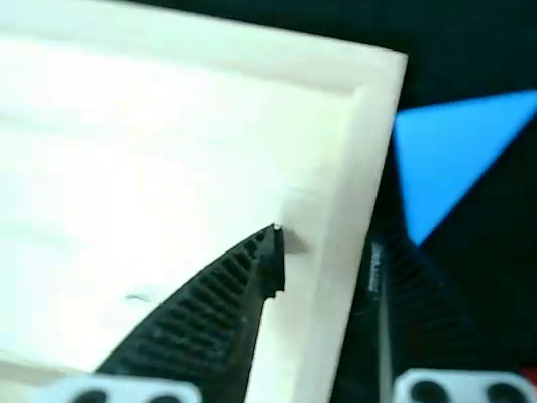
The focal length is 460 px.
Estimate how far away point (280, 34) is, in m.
0.110
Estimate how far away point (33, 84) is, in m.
0.120
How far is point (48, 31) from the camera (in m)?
0.116
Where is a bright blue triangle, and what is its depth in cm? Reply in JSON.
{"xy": [447, 143], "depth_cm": 10.8}
